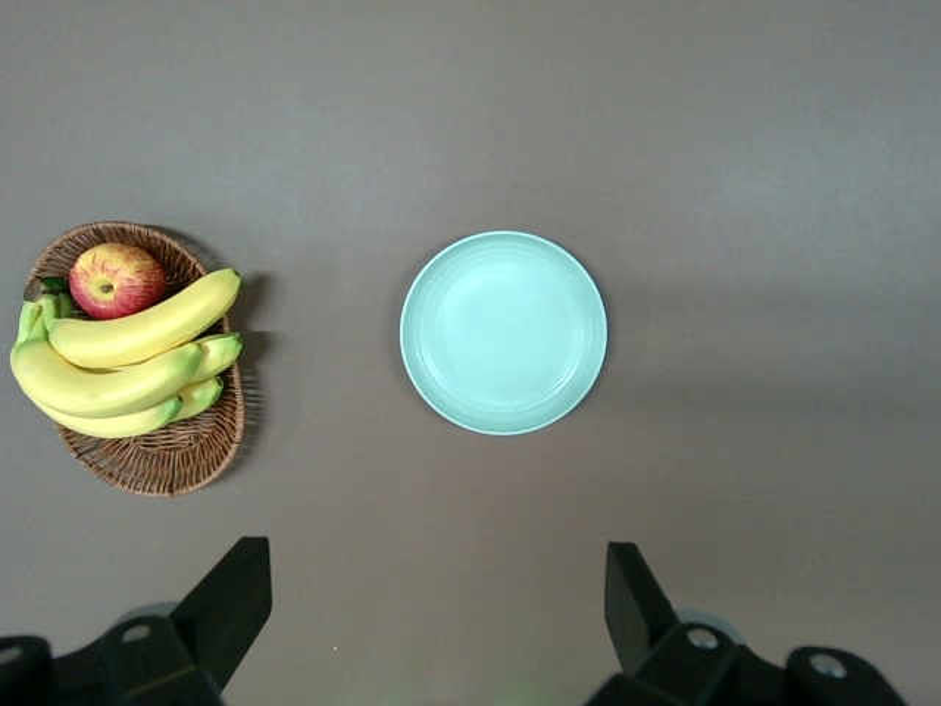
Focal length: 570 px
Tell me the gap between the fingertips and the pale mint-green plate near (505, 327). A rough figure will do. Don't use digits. forty-two centimetres
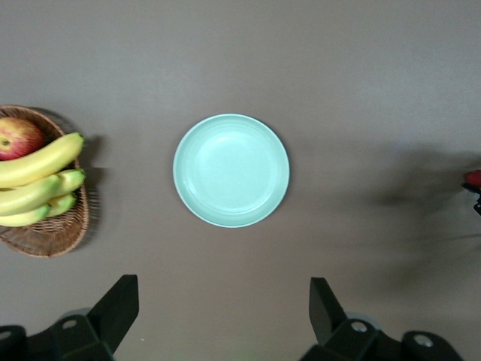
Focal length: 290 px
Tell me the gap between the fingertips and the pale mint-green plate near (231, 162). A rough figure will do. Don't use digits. thirty-seven centimetres
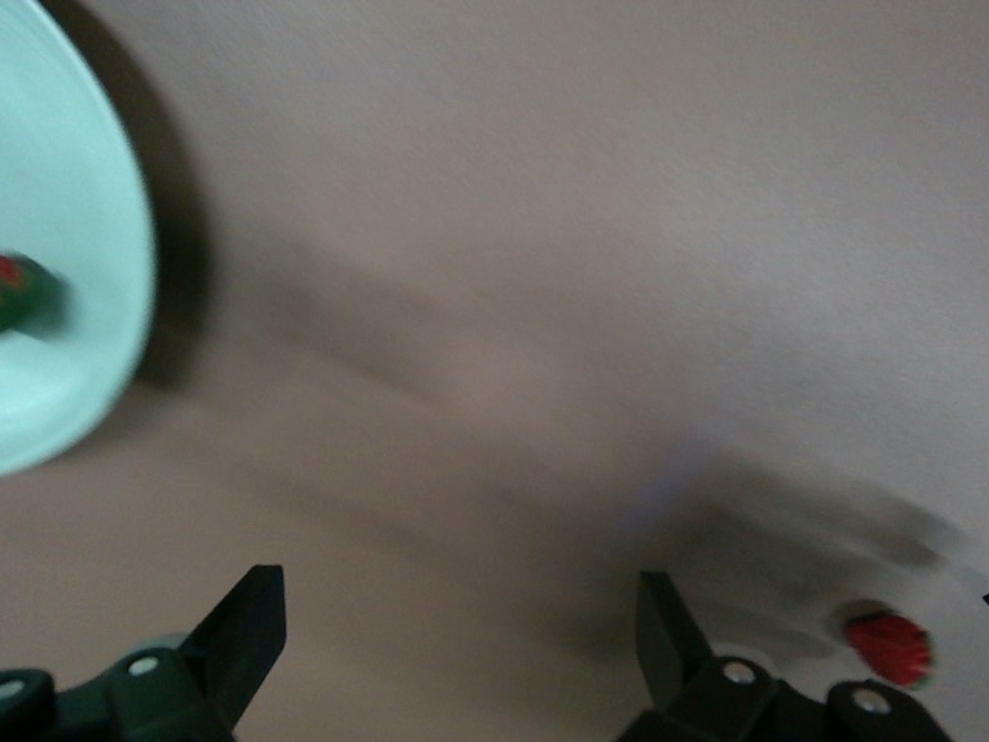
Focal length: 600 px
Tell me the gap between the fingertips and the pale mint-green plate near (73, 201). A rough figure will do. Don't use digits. twenty centimetres
